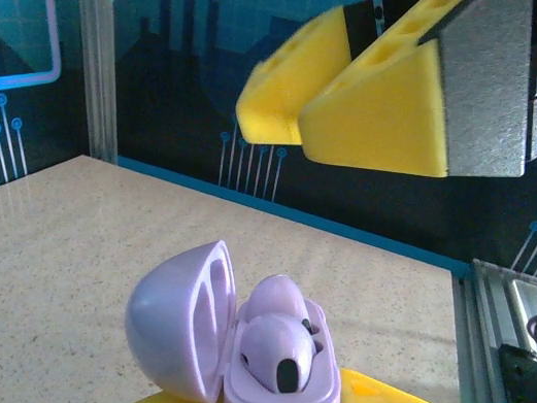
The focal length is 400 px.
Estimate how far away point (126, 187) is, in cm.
69.1
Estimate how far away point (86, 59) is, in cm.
70.7
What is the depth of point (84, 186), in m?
0.669
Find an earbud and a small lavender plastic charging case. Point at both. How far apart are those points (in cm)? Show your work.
Earbud: at (277, 345), depth ≈ 6.5 cm
Small lavender plastic charging case: at (183, 324), depth ≈ 6.1 cm
Gap in the image plane ≈ 1.5 cm
Depth gap = 6.5 - 6.1 = 0.4 cm
Straight-line distance = √(gap in the image plane² + depth gap²) = √(1.5² + 0.4²) = 1.6 cm
